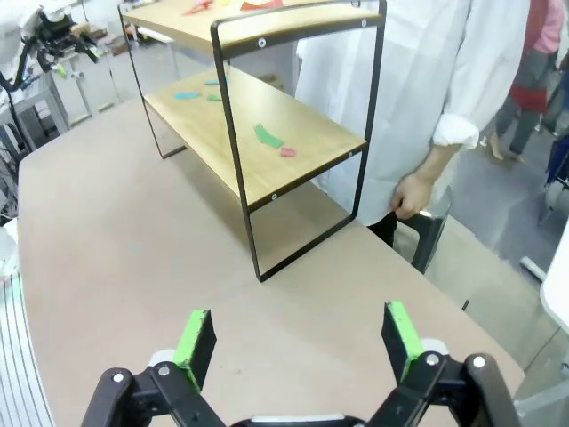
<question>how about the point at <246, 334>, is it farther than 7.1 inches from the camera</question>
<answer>yes</answer>
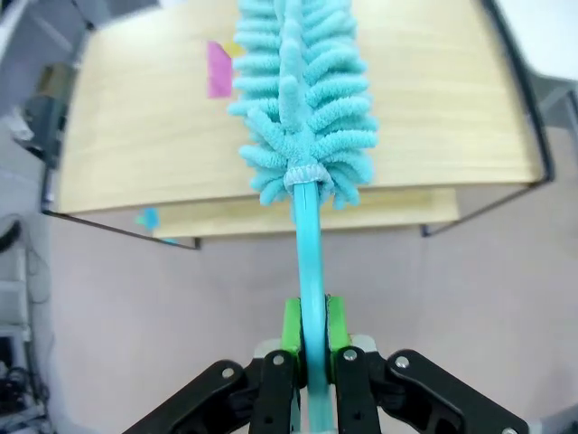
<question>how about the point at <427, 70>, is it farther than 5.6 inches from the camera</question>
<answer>yes</answer>
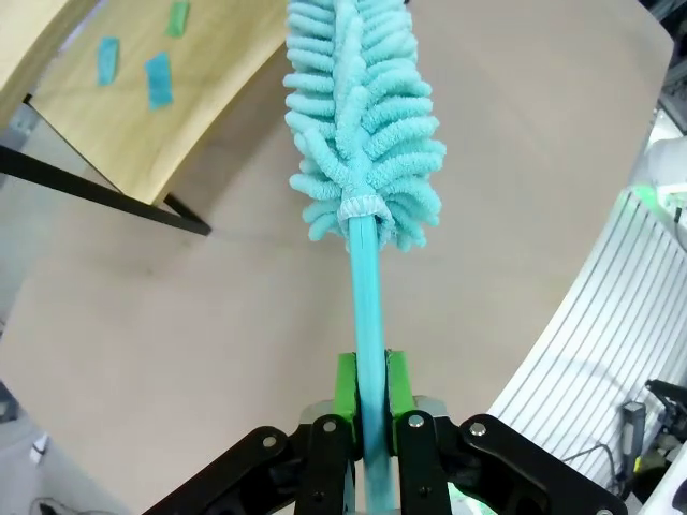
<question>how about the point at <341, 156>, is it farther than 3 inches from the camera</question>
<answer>yes</answer>
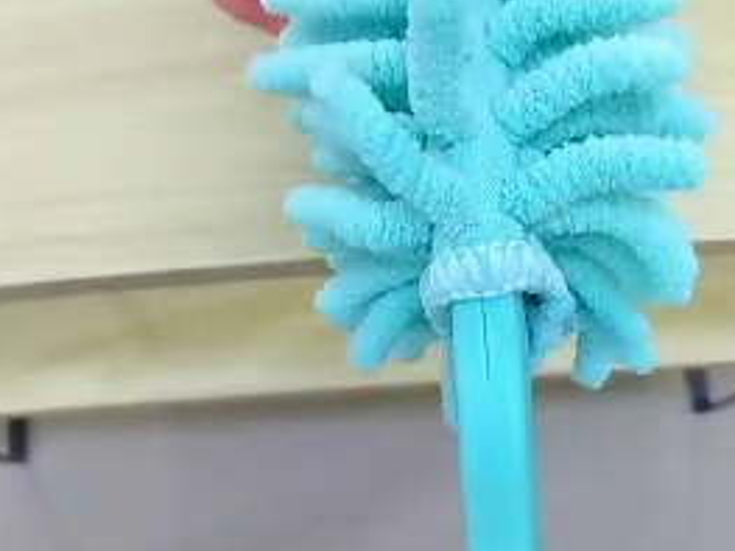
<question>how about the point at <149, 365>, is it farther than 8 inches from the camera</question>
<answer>yes</answer>
